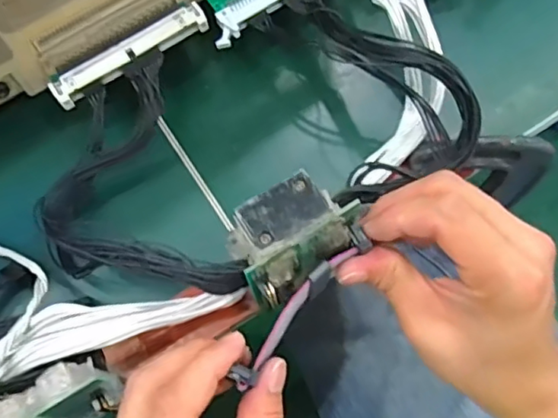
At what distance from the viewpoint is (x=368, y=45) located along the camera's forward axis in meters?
0.328

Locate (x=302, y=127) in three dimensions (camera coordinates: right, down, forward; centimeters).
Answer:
(1.5, -5.3, 37.9)

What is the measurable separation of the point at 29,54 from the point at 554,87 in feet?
1.070

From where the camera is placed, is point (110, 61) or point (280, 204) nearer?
point (280, 204)

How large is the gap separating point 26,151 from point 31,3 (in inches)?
3.87

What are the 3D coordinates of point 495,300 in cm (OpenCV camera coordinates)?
(9.5, 4.0, 25.7)

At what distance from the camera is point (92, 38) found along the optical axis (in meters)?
0.354

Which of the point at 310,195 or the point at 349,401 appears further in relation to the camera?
the point at 349,401

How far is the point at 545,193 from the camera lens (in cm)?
118.5

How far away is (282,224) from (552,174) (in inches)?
41.87

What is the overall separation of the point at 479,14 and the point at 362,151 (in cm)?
13.3

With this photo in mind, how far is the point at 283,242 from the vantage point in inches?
10.53

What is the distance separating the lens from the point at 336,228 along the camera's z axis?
0.285 metres

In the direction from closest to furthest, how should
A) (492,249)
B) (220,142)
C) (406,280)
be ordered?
1. (492,249)
2. (406,280)
3. (220,142)

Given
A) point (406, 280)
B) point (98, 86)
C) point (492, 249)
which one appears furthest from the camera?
point (98, 86)

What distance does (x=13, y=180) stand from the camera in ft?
1.207

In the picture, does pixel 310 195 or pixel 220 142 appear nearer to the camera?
pixel 310 195

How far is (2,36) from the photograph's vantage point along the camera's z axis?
1.048ft

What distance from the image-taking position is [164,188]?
369 mm

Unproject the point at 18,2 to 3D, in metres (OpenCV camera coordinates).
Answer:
(-0.136, -0.108, 0.306)

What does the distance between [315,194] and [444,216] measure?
59 millimetres

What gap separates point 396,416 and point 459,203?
0.259 meters

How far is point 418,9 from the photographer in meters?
0.347
